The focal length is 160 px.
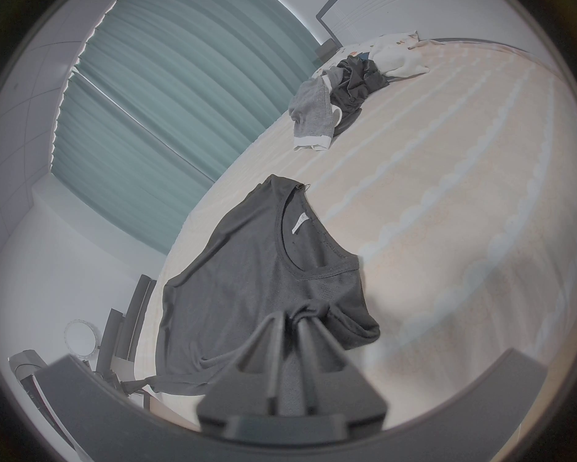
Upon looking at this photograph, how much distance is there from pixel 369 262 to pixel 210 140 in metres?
1.660

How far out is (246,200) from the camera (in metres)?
0.373

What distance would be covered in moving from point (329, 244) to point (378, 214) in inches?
2.40

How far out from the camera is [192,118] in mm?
1099

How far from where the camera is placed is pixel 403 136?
0.178 meters

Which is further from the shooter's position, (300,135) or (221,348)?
(300,135)

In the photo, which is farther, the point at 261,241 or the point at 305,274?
the point at 261,241

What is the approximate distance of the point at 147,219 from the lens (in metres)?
1.711

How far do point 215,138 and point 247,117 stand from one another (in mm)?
364

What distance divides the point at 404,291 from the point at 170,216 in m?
2.355

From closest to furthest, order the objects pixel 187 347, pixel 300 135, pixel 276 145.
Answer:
pixel 187 347 → pixel 300 135 → pixel 276 145

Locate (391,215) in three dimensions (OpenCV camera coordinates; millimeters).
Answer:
(102, -15, 142)

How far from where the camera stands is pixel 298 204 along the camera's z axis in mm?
249

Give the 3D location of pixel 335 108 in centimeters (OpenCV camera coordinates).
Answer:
(9.6, -24.6, 26.8)

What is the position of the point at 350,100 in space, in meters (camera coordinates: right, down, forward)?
(0.154, -0.321, 0.312)

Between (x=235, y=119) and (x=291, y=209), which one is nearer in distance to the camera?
(x=291, y=209)

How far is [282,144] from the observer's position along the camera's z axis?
0.522 meters

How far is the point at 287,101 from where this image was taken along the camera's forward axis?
116.8 centimetres

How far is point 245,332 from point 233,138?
157.7cm

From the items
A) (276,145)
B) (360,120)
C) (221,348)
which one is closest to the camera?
(221,348)

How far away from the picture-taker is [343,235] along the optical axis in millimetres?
170

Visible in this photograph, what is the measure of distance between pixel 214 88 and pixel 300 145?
130.2 cm

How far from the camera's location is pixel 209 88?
0.954m
